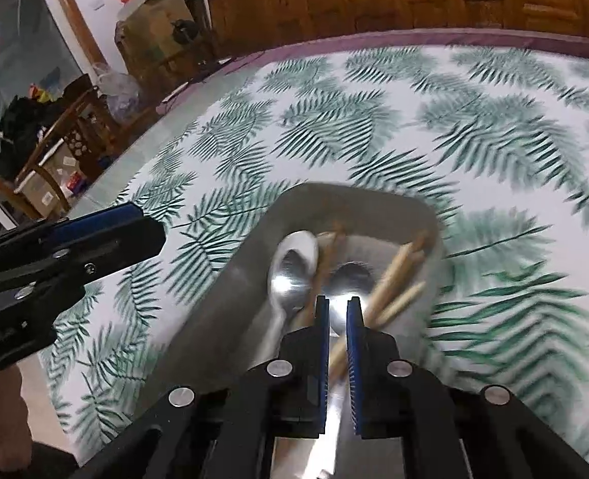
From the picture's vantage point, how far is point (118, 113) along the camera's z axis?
1.52 m

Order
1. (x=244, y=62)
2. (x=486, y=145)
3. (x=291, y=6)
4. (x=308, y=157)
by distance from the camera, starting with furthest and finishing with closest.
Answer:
(x=244, y=62) > (x=291, y=6) > (x=308, y=157) > (x=486, y=145)

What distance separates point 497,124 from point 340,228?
215 mm

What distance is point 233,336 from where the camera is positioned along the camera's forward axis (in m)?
0.22

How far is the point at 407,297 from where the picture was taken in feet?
0.60

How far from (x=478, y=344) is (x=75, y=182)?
1.56m

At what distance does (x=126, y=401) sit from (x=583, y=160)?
0.48m

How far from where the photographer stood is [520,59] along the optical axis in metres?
0.35

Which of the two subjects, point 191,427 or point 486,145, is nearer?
point 191,427

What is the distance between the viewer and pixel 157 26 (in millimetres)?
1416

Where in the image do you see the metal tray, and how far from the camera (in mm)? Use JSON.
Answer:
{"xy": [363, 202], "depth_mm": 210}

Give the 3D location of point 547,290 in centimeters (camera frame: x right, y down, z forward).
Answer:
(16.1, 3.5, 15.2)

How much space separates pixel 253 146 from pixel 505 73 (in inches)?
15.14

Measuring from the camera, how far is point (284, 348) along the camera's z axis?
93mm

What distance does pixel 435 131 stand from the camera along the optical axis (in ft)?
0.98

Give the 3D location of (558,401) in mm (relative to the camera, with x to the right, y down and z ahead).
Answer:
(141, 94, 109)

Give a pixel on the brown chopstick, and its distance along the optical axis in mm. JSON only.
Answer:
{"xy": [322, 263], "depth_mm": 231}

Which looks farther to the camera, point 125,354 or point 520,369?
point 125,354

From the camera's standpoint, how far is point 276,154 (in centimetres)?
38.6
